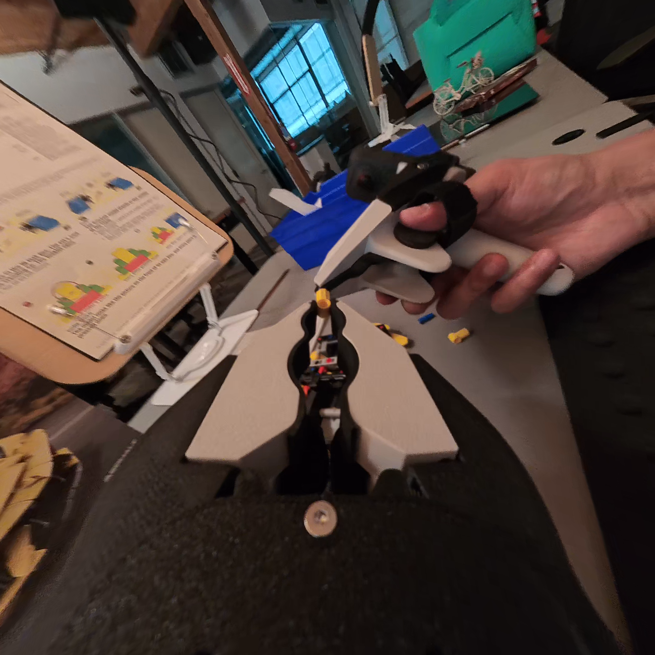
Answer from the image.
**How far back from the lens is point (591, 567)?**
Around 120 mm.

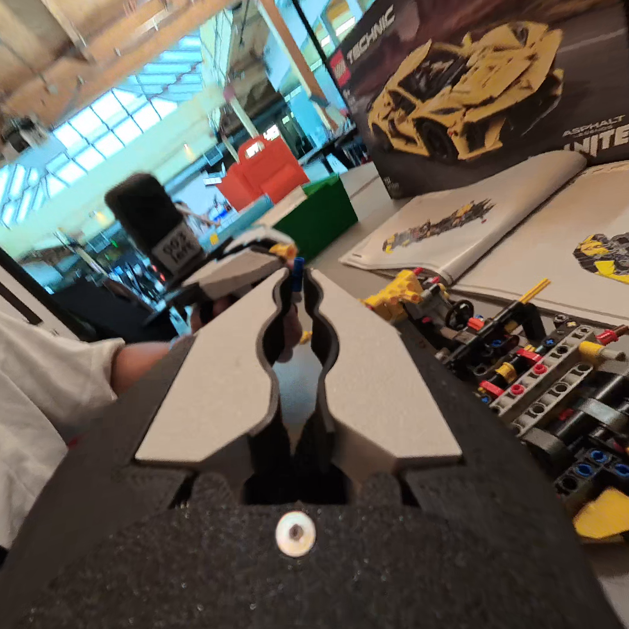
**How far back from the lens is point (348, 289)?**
Around 450 mm.

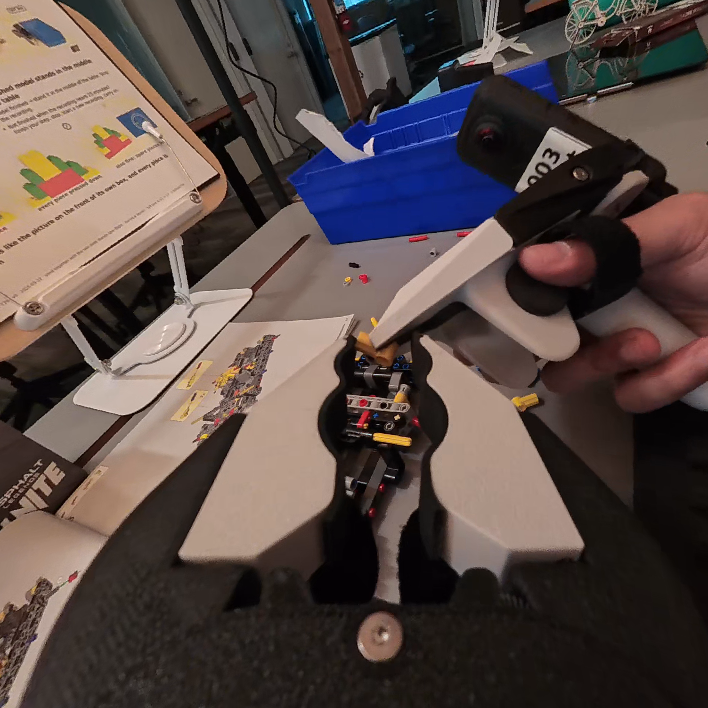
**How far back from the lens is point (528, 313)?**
Around 140 mm.

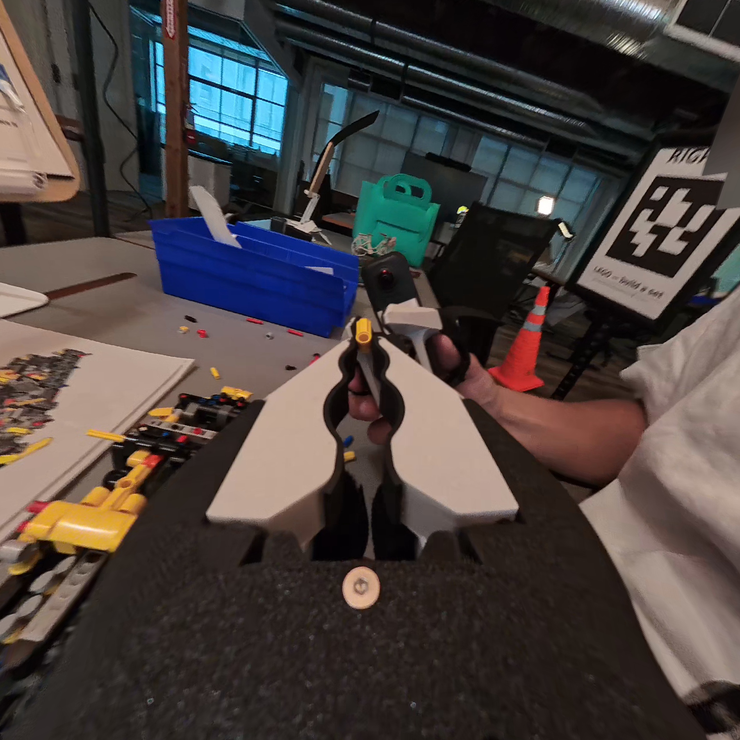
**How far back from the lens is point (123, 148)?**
Around 4435 mm.

